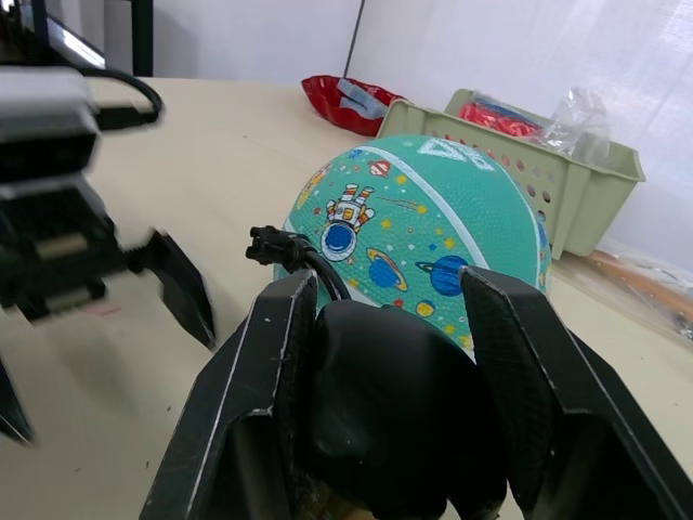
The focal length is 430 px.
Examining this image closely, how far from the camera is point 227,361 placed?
0.065 m

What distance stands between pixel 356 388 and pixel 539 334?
0.099 feet

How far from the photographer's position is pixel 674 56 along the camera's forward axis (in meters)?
0.591

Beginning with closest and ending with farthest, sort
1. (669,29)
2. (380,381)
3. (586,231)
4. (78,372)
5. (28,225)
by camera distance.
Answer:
(380,381), (28,225), (78,372), (586,231), (669,29)

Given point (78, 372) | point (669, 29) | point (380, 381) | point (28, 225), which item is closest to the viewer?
point (380, 381)

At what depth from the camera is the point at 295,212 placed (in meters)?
0.236

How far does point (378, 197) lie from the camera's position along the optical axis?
0.206 metres

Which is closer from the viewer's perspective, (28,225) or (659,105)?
(28,225)

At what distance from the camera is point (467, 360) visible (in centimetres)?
8.3

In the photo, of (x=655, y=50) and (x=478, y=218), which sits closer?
(x=478, y=218)

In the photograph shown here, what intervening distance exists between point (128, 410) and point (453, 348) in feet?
0.691

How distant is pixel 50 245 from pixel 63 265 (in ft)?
0.041

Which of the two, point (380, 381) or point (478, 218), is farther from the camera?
point (478, 218)

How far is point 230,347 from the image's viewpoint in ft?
0.220

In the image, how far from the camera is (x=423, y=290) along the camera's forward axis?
19.4cm

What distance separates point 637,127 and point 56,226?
29.41 inches

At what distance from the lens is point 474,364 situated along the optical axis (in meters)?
0.083

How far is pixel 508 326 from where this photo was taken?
0.070 metres

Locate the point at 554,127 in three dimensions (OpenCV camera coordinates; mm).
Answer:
(271, -174, 547)

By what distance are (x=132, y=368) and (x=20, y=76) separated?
0.528ft

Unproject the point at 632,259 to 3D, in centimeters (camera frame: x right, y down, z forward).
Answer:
(34.1, -0.1, 50.0)

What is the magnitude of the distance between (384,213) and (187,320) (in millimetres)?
110

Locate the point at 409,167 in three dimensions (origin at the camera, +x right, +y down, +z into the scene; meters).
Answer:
(0.031, -0.046, 0.212)
